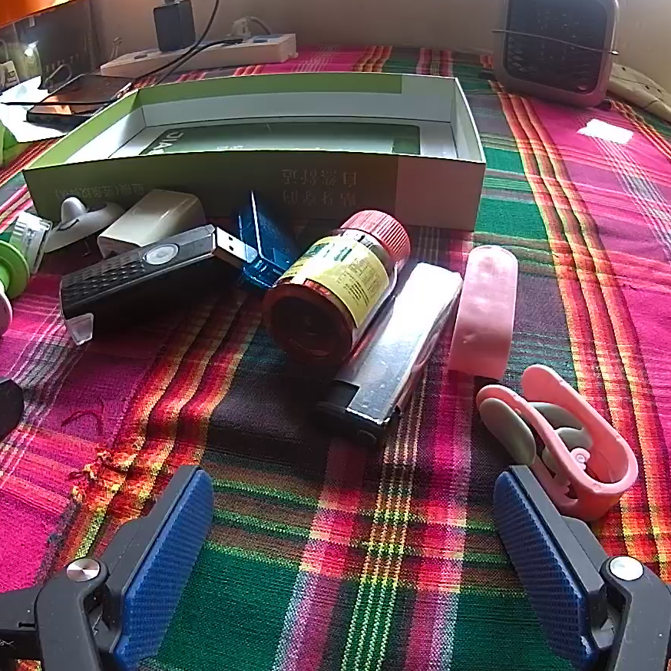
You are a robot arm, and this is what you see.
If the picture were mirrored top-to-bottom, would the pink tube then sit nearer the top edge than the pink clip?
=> no
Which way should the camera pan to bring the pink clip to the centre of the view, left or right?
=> right
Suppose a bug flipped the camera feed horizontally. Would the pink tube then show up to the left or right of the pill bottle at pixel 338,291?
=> left
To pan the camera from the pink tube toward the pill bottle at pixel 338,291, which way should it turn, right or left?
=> left
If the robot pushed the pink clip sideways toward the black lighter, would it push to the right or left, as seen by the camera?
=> left
